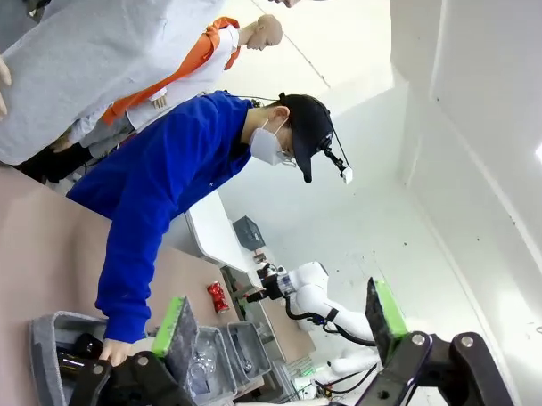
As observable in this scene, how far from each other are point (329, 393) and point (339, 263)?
1826mm

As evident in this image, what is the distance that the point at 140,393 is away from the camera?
8.6 centimetres

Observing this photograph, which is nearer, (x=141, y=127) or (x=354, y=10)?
(x=141, y=127)

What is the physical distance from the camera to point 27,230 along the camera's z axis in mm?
534

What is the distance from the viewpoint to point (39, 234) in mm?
566

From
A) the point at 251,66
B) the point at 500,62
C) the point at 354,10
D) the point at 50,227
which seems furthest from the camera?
the point at 251,66

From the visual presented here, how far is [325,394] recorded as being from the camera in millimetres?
2109

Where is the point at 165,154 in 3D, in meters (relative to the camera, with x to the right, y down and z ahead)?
(-0.230, -0.107, 0.673)

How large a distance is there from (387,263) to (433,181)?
3.838 ft

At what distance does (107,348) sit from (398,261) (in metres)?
3.563

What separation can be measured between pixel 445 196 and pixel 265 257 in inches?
71.55

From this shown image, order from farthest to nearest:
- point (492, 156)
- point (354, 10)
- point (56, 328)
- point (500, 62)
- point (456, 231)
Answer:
point (354, 10) > point (456, 231) > point (492, 156) > point (500, 62) > point (56, 328)

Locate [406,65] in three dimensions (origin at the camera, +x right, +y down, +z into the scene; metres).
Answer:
(1.050, -1.070, 2.186)

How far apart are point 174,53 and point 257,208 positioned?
9.744ft

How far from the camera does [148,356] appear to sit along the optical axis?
92mm

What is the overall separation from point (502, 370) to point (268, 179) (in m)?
3.494

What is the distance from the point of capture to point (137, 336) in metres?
0.527

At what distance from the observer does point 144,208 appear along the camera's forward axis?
0.624 meters

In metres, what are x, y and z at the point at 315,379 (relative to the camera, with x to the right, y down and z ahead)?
(0.315, 1.259, 2.041)

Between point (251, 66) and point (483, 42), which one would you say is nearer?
point (483, 42)

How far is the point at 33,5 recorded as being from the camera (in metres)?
1.903

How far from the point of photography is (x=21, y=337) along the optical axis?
39.9 cm

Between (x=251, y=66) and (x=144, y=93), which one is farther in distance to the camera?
(x=251, y=66)
